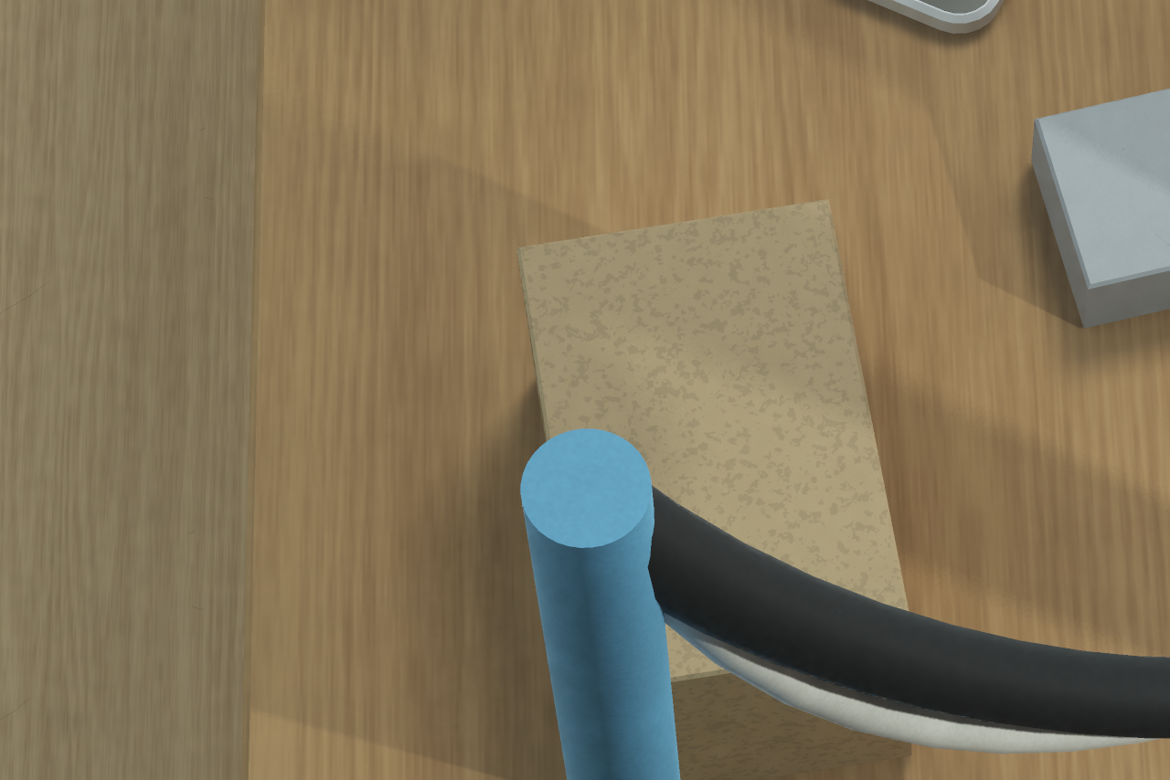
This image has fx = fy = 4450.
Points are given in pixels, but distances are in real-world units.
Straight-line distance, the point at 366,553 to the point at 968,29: 7.9 in.
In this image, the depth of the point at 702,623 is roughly 23.8 in.
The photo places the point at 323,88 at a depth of 43.6 in.
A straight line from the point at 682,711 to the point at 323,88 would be 8.5 in long.
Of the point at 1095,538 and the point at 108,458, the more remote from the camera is the point at 108,458.
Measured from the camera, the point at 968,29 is 43.4 in away.
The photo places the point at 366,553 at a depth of 41.4 in.
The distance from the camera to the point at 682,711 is 38.4 in.
